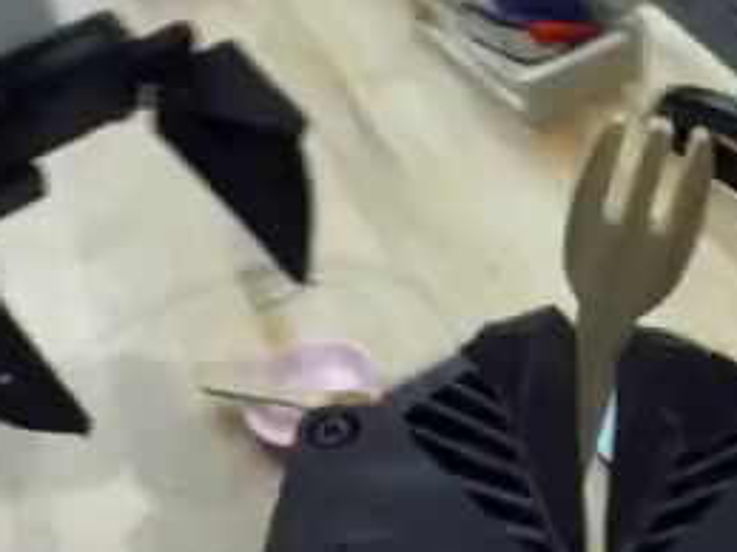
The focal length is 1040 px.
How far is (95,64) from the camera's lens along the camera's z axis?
43.0 centimetres

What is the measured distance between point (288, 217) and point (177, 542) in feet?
0.72

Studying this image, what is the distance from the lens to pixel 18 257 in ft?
2.50

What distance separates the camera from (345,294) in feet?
2.22

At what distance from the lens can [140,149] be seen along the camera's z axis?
32.54 inches

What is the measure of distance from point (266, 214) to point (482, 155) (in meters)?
0.34

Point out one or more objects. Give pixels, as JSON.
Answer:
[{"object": "fork", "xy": [630, 254]}, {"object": "spoon", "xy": [297, 402]}]

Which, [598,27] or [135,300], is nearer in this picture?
[135,300]

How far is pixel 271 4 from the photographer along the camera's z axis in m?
0.95

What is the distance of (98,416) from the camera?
646 mm

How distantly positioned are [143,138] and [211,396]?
275 millimetres

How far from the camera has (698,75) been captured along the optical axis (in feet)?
2.54

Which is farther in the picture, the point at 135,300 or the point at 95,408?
the point at 135,300

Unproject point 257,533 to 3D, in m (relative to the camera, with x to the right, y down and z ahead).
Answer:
(-0.055, 0.134, 0.566)

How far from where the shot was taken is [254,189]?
0.44 meters

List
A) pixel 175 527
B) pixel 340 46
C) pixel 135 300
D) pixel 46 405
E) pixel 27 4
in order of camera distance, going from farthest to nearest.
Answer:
pixel 340 46, pixel 135 300, pixel 175 527, pixel 27 4, pixel 46 405

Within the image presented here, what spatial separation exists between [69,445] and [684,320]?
1.181ft

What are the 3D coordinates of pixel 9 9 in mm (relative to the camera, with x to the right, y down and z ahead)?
(-128, -98, 415)
